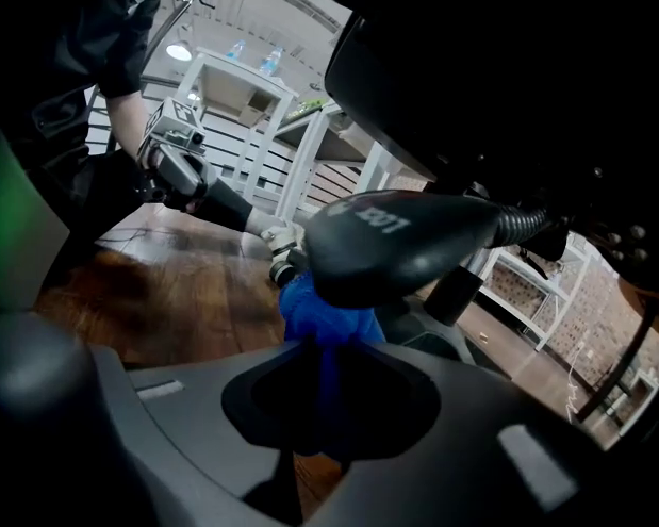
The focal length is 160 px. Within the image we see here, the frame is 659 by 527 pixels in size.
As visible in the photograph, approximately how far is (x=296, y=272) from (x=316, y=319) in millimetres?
324

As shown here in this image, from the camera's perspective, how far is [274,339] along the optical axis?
258 millimetres

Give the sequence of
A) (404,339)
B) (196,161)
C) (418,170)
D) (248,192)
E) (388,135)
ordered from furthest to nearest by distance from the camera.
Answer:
1. (248,192)
2. (418,170)
3. (388,135)
4. (196,161)
5. (404,339)

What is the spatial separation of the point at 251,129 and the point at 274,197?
1.067 meters

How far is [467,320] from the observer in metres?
0.737

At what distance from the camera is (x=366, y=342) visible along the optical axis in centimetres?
9.1

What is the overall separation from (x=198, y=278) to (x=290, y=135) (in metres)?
1.490

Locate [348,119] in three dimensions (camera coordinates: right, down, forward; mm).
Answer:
(99, -758, 667)

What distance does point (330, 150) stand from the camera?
139.1 centimetres

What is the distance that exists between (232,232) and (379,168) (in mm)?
577

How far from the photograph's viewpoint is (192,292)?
25.4 cm

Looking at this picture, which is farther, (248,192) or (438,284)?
(248,192)

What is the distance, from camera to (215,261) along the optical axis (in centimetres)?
37.1

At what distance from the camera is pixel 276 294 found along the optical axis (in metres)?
0.369

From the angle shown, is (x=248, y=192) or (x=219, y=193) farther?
(x=248, y=192)

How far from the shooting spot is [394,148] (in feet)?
0.928

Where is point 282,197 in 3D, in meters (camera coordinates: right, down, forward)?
(-0.284, -0.397, 0.904)
